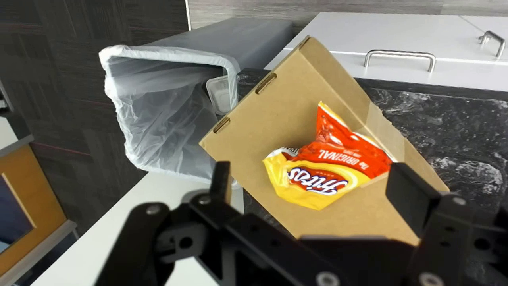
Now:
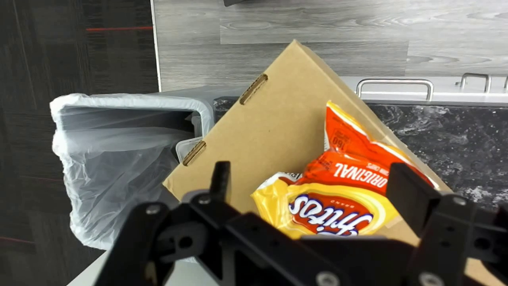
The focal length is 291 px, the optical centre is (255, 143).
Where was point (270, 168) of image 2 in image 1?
[277, 140]
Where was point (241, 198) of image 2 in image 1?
[256, 159]
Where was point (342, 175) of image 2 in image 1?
[324, 157]
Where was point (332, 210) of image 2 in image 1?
[318, 177]
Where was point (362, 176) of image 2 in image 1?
[340, 158]
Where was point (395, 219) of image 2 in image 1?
[367, 183]
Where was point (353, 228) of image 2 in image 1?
[333, 188]
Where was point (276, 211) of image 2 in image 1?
[278, 174]
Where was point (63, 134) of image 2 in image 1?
[112, 80]
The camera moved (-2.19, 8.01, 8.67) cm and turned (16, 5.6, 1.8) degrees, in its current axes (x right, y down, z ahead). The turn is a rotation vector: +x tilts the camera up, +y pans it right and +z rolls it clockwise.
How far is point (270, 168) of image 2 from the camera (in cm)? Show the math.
Same point in image 1: (277, 140)
Lens distortion: small
With the camera's turn undone = (277, 140) rotated by (-16, -5.6, -1.8) degrees = (250, 223)
Disparity in y = 223 - 168 = 55 px
Pixels from centre = 223 - 143 = 80 px
Depth = (focal length * move down - pixels from centre * move ahead) / disparity = (291 * 8.01 - 80 * 8.67) / 55 = (2330.91 - 693.6) / 55 = 1637.31 / 55 = 29.8 cm
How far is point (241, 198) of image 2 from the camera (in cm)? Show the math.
Same point in image 1: (256, 159)
Lens distortion: small
With the camera's turn undone = (256, 159) rotated by (-16, -5.6, -1.8) degrees = (228, 245)
Disparity in y = 245 - 198 = 47 px
Pixels from centre = 245 - 143 = 102 px
Depth = (focal length * move down - pixels from centre * move ahead) / disparity = (291 * 8.01 - 102 * 8.67) / 47 = (2330.91 - 884.34) / 47 = 1446.57 / 47 = 30.8 cm
